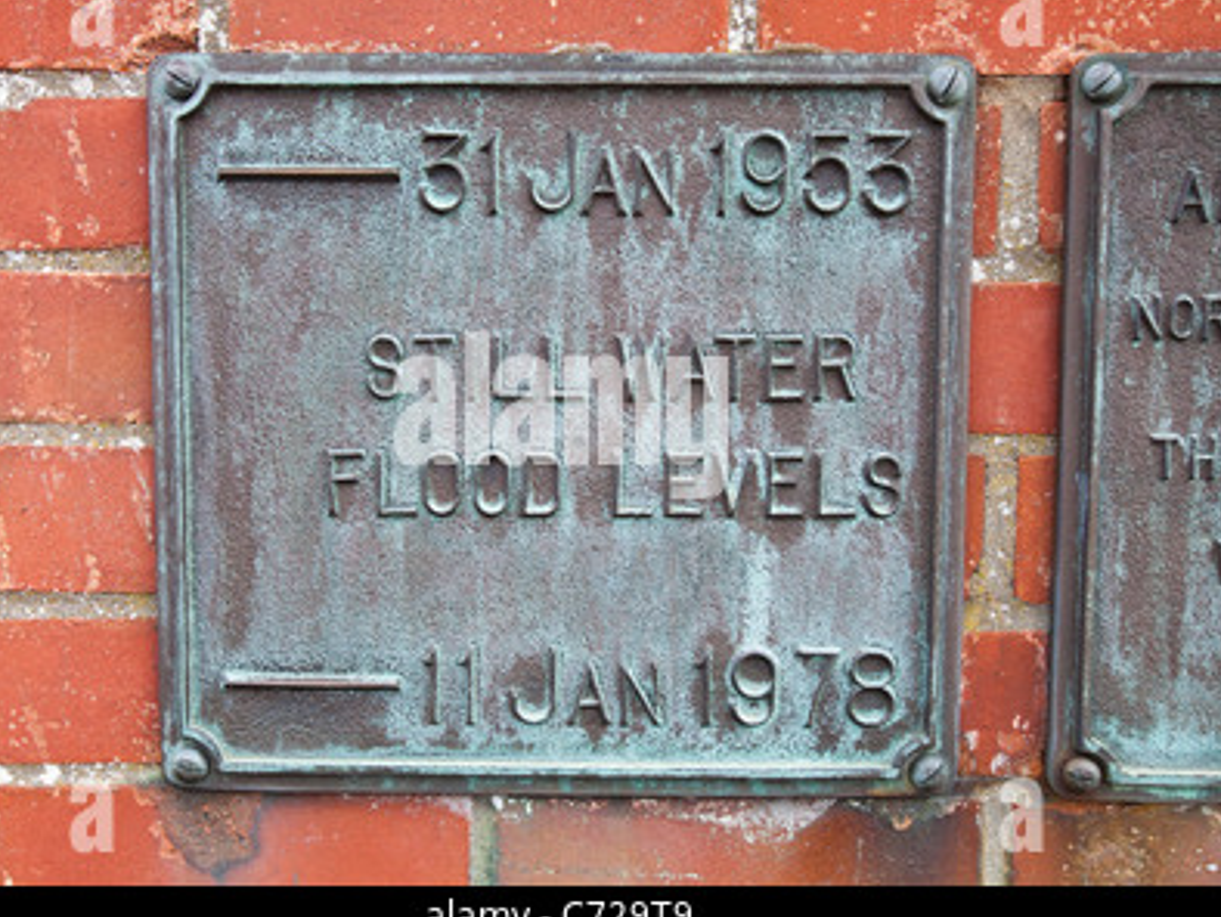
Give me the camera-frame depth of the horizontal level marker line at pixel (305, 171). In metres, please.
approximately 0.63 m
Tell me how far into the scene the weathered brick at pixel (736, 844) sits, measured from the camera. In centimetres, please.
approximately 67 cm
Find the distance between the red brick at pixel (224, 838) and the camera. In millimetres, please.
approximately 678 mm
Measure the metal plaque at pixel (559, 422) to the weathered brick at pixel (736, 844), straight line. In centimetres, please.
approximately 21 cm
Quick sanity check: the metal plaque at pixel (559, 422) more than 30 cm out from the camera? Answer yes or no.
yes
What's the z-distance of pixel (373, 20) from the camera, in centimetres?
approximately 64 cm
